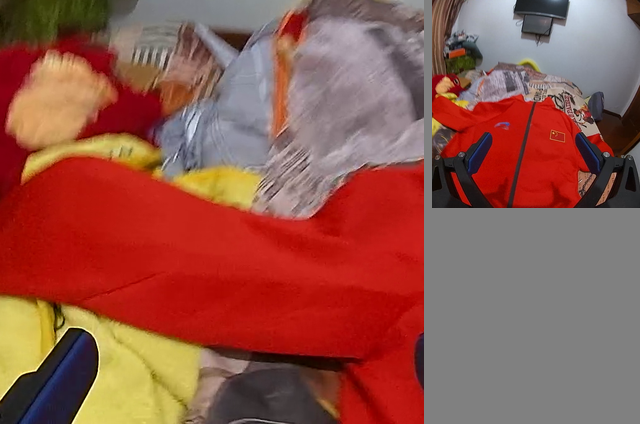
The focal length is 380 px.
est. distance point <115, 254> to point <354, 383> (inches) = 7
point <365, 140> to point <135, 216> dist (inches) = 13
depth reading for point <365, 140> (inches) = 18
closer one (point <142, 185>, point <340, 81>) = point <142, 185>
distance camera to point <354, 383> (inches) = 9
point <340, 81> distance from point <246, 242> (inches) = 11
